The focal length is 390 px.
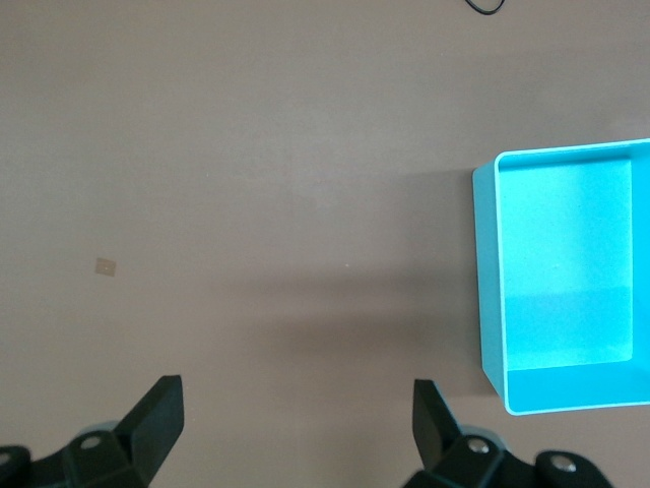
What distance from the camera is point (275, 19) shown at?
1.760 ft

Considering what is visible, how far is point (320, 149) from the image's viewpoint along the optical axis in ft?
1.814

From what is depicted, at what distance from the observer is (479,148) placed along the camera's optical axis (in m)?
0.549

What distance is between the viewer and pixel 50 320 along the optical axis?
58.3 centimetres

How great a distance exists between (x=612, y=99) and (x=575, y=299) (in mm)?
285

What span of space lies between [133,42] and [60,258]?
32.8 cm

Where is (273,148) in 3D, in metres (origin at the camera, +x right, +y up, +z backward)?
(-0.076, 0.136, -0.554)

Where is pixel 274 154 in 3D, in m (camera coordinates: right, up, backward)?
(-0.074, 0.129, -0.554)

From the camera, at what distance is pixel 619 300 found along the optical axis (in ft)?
1.859

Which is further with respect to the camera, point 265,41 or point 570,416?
point 570,416

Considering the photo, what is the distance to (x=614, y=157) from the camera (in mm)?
536

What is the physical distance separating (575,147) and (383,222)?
0.247 meters

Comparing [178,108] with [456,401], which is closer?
[178,108]

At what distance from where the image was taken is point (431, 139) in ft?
1.802

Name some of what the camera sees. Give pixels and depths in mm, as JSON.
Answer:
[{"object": "open cyan bin", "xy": [488, 286], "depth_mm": 522}]

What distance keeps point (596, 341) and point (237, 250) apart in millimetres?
543

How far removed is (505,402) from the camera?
48.6 cm
